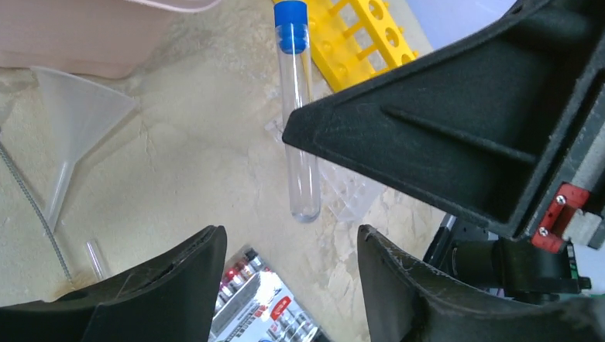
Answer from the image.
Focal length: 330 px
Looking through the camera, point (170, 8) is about 15.4 centimeters away.
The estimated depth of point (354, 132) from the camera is 11.6 centimeters.
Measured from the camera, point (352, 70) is 41.5 centimeters away.
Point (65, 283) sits 21.7 centimeters from the camera.
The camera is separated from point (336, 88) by 40.1 centimeters.
